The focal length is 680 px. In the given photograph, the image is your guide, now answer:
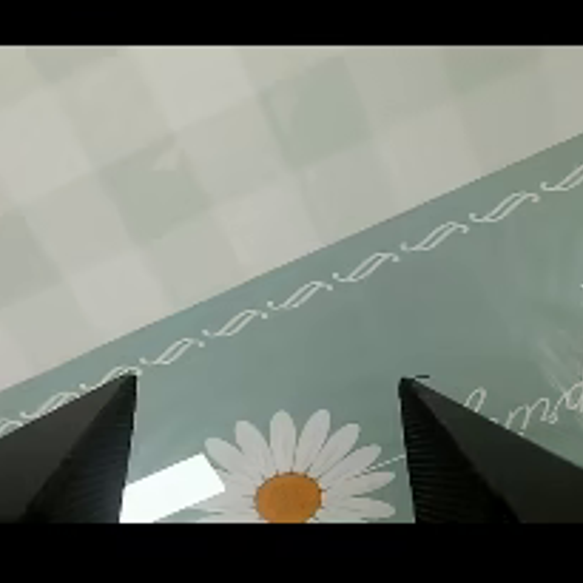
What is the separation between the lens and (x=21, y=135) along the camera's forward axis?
294 millimetres

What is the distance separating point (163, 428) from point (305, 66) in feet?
0.65

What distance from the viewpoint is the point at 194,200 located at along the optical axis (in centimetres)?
31.3

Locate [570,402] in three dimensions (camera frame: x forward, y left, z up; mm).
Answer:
(377, -153, -61)

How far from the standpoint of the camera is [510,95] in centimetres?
30.6

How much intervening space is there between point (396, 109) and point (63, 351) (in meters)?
0.20

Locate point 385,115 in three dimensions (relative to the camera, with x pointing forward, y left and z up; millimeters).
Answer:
(305, -42, 78)

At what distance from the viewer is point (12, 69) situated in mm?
283

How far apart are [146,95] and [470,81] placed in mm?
141

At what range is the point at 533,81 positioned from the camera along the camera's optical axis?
305 millimetres

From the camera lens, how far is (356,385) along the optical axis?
36.1 cm

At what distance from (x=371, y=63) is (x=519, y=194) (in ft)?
0.31

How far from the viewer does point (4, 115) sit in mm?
290

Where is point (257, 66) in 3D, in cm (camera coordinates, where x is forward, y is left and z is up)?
(29.2, 1.5, 9.6)

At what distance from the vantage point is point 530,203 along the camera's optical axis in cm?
32.9

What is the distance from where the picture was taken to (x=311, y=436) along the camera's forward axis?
372mm

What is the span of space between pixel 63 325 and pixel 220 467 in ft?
0.38

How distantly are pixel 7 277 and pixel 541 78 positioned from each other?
261 millimetres
